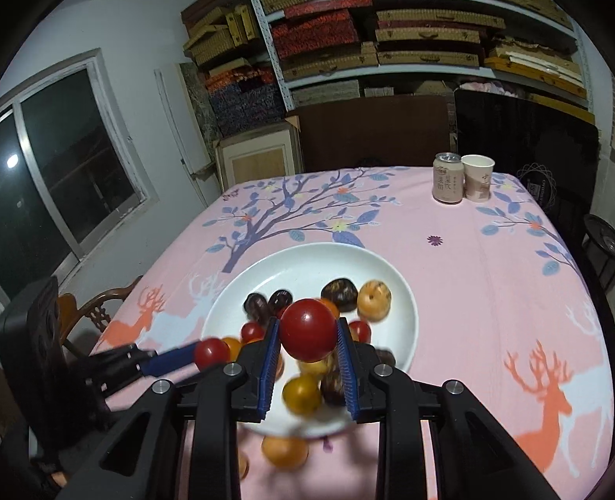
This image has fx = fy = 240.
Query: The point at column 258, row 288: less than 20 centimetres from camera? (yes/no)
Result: no
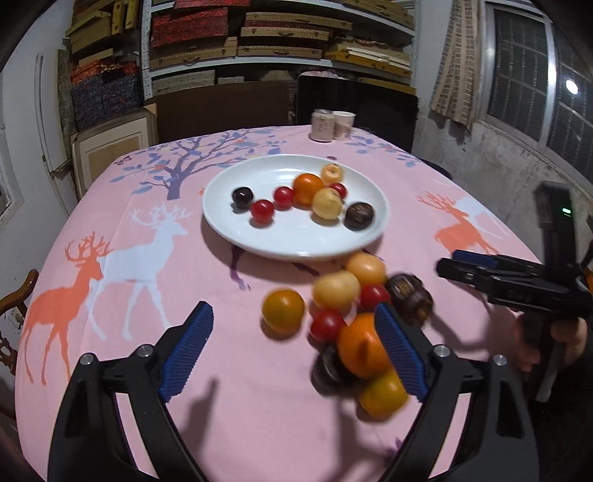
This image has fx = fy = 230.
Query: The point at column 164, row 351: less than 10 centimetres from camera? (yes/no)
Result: yes
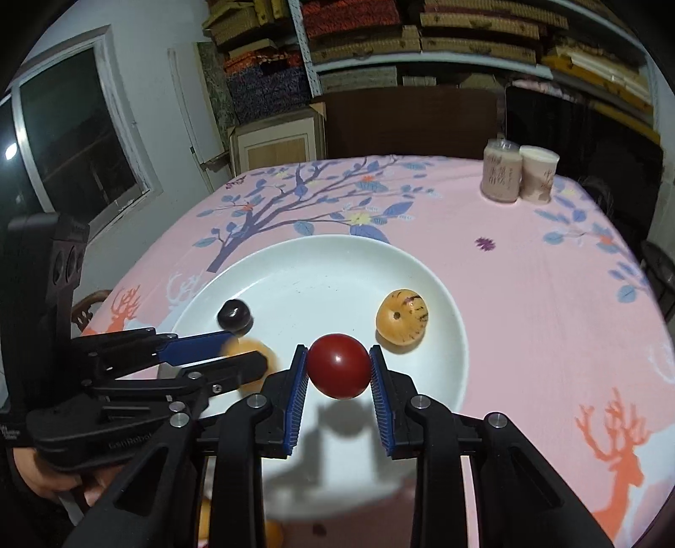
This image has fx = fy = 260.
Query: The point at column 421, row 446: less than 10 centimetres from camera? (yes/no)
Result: yes
